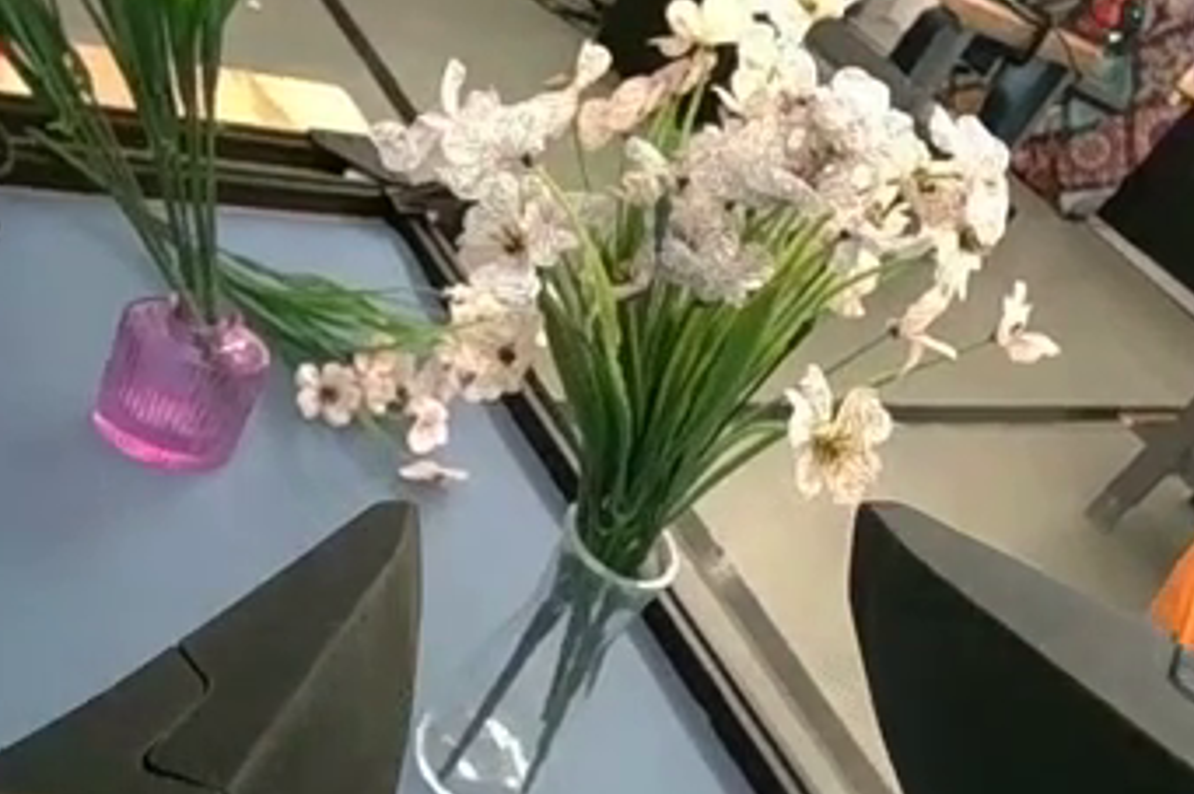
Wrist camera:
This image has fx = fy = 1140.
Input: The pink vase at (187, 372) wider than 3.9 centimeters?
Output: Yes
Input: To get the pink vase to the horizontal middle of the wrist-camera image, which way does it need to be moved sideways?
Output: Right
